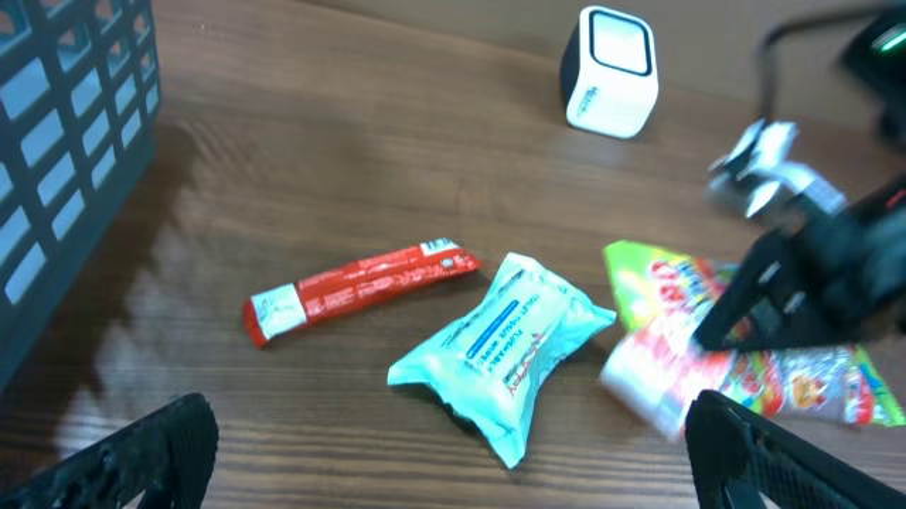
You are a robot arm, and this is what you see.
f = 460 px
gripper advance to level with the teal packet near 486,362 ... 0.127 m
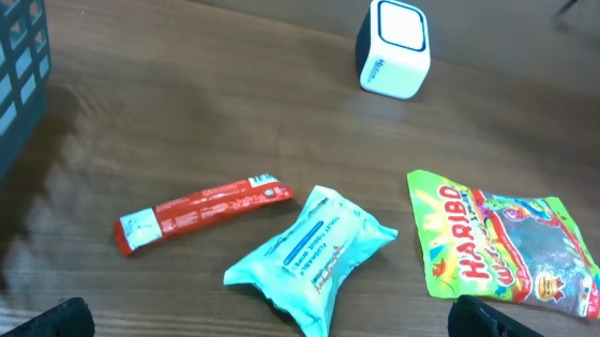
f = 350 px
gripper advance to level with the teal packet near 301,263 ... 0.129 m
